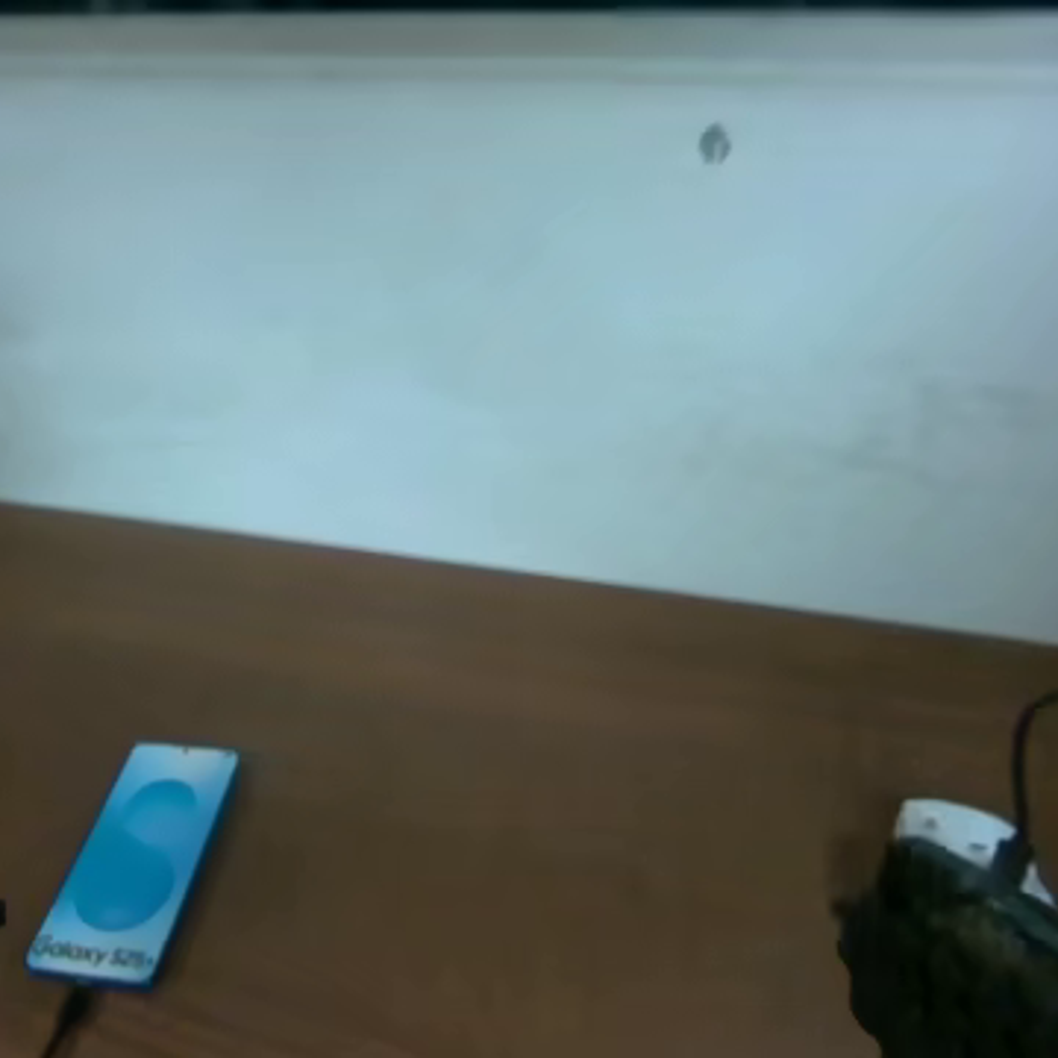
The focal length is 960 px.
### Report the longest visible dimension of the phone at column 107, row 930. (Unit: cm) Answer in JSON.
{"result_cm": 15.4}

